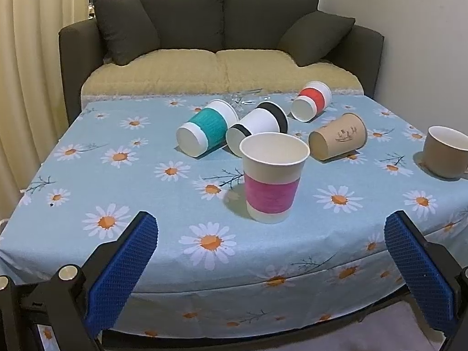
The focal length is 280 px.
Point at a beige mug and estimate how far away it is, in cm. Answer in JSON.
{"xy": [449, 150], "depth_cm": 40.6}
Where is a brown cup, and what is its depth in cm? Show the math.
Pixel: (343, 136)
Endpoints: (331, 121), (342, 153)
Span in the image = √((342 - 331)² + (153 - 121)²) = 34 px
True span ≈ 5.6 cm
Distance = focal length · true span / span in the image = 280 · 5.6 / 34 = 46.1 cm
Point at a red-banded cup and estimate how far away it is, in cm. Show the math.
Pixel: (274, 158)
Endpoints: (272, 132), (283, 219)
Span in the image = √((283 - 272)² + (219 - 132)²) = 88 px
True span ≈ 10.4 cm
Distance = focal length · true span / span in the image = 280 · 10.4 / 88 = 33.1 cm
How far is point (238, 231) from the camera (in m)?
0.308
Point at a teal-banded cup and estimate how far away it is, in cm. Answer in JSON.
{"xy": [203, 133], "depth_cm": 42.7}
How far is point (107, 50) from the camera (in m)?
1.032
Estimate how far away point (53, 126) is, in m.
1.027
